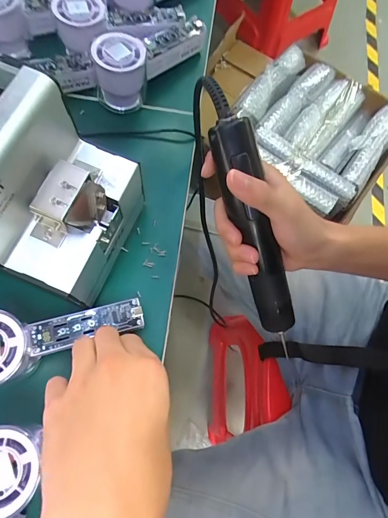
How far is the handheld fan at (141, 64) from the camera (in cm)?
37.2
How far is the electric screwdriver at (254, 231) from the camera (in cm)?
28.7
